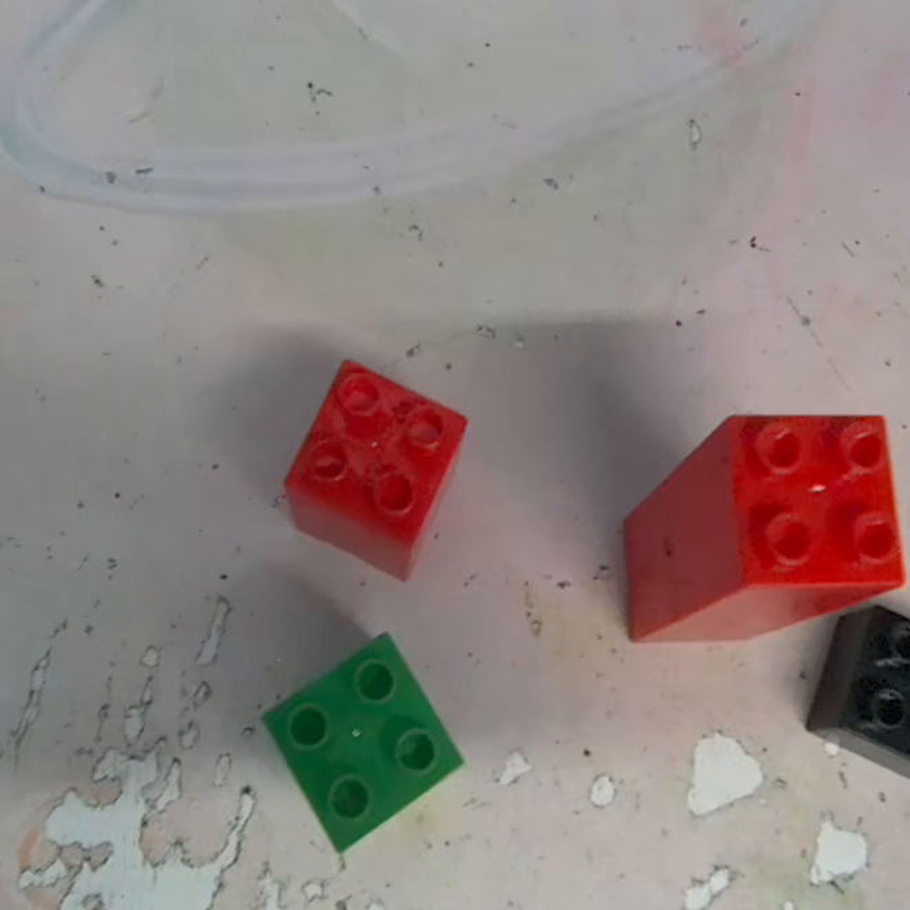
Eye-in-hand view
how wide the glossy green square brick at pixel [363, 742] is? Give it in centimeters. 3.1 cm
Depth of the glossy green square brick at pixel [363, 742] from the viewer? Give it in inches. 7.6 in
